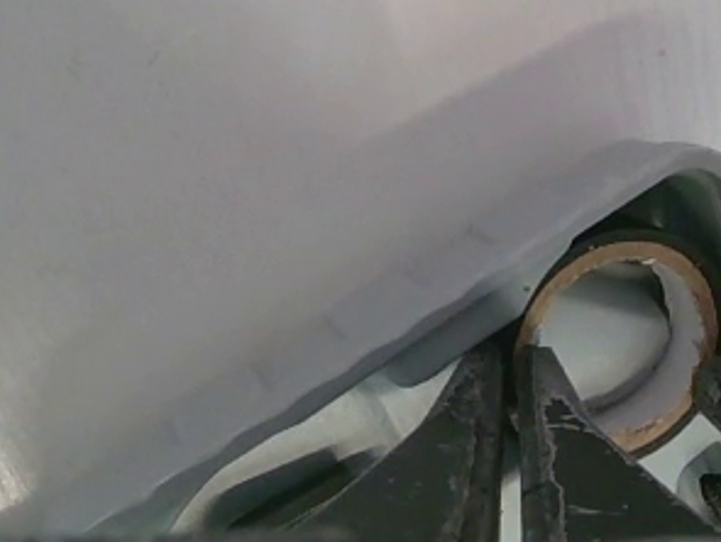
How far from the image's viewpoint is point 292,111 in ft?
0.457

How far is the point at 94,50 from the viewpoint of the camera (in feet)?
0.420

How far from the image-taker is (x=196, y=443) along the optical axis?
0.140 metres

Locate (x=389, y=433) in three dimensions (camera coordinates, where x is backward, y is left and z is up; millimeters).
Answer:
(-157, -5, -26)

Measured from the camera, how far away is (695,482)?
0.595 feet

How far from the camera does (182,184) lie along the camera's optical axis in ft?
0.452

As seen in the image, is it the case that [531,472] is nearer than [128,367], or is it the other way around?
[531,472]

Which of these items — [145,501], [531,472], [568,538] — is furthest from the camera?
[145,501]

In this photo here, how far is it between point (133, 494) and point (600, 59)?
98 millimetres

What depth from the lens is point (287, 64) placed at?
13.7cm

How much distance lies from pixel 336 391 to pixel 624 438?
54 millimetres

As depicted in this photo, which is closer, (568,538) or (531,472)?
(568,538)

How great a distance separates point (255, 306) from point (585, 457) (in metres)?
0.066

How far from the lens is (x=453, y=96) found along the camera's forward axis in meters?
0.147

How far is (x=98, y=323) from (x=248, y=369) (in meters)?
0.023

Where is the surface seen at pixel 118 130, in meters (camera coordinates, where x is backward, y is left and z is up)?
(-0.132, 0.031, 0.019)

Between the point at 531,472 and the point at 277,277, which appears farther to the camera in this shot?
the point at 277,277

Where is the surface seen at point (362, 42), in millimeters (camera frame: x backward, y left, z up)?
(-140, -1, 33)

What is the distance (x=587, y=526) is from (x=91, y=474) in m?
0.090

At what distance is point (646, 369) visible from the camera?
16.4 cm

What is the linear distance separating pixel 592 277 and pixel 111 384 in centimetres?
7.6

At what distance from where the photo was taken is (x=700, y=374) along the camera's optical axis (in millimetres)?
154

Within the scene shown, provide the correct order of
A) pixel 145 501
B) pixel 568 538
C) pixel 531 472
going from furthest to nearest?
pixel 145 501
pixel 531 472
pixel 568 538
